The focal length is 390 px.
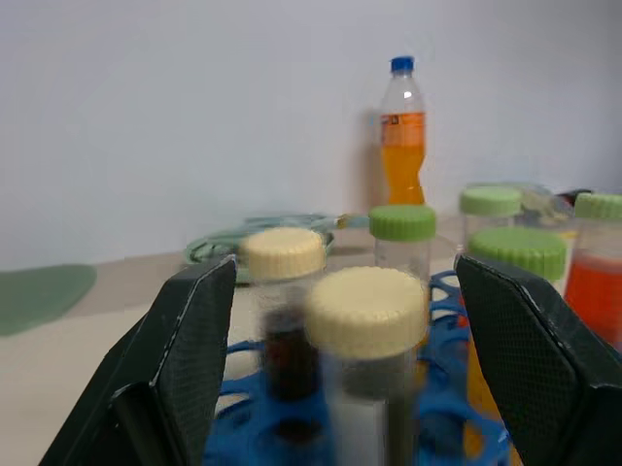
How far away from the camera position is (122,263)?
52.5cm

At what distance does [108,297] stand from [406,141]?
419 millimetres

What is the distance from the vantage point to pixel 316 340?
110mm

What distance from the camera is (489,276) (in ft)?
0.283

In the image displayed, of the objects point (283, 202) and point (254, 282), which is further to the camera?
point (283, 202)

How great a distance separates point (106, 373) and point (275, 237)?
4.40 inches

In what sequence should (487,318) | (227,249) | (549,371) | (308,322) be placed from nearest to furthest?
(549,371) → (487,318) → (308,322) → (227,249)

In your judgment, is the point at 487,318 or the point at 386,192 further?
the point at 386,192

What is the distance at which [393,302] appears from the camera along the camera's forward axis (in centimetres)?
10.5

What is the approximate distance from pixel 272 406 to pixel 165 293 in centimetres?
12.1

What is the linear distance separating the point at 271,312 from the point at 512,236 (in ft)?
0.338

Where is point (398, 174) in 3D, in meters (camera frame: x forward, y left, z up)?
(0.542, -0.124, 0.083)

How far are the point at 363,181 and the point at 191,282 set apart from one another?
1.822ft

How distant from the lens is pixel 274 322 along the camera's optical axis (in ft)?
0.557

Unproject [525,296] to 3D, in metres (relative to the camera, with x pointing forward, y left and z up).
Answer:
(0.071, -0.040, -0.012)

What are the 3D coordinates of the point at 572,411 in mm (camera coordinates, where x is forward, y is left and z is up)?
(59, -41, -28)

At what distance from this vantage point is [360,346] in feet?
0.332

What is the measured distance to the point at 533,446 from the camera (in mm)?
68

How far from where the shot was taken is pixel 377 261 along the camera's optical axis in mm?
205

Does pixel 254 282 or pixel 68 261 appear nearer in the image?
pixel 254 282

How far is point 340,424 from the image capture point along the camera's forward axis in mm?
119

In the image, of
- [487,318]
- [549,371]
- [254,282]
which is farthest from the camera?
[254,282]

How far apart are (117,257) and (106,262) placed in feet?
0.050
